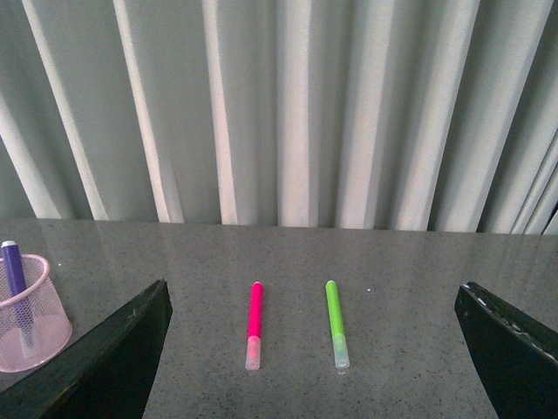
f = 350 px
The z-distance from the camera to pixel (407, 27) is 501 mm.
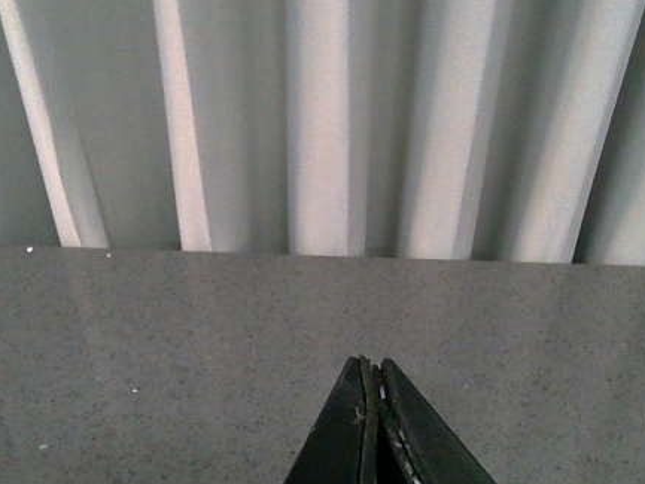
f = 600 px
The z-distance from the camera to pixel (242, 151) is 561 mm.
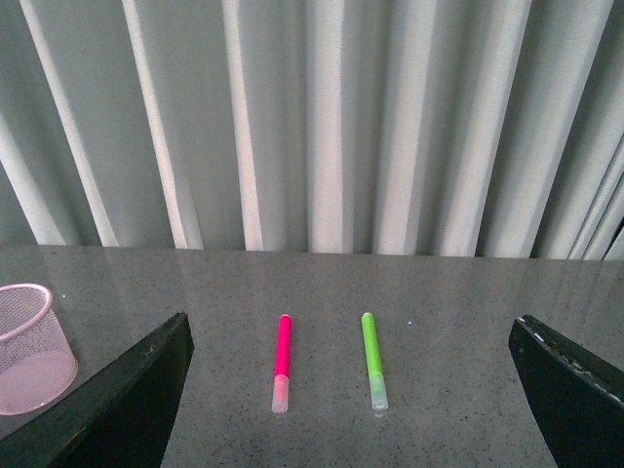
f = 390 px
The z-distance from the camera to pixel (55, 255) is 657 mm.
